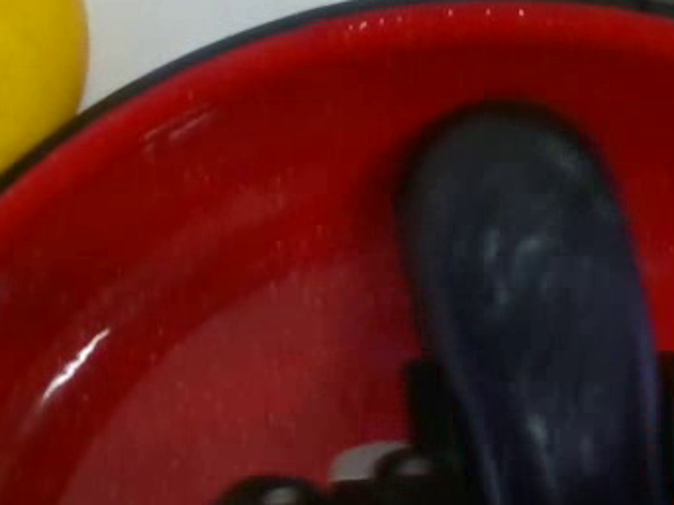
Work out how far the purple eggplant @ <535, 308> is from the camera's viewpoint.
Seen from the camera, the purple eggplant @ <535, 308> lies at a depth of 18.4 centimeters.
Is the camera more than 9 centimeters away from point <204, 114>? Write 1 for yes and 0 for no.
1
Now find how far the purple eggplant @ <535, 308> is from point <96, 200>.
Going straight from point <96, 200> to the purple eggplant @ <535, 308> covers 8.0 centimeters.
